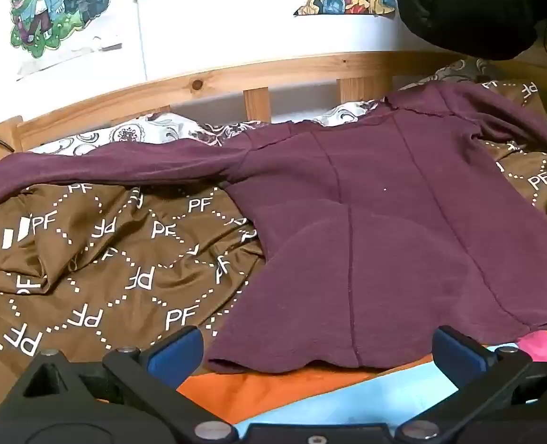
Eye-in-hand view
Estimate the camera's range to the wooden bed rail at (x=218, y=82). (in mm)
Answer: About 603 mm.
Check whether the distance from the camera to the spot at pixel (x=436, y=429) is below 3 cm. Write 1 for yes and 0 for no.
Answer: 0
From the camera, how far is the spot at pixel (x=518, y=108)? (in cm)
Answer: About 40.9 cm.
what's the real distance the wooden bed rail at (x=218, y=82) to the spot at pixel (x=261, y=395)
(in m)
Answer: About 0.541 m.
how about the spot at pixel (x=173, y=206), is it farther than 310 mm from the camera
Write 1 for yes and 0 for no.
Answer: 1
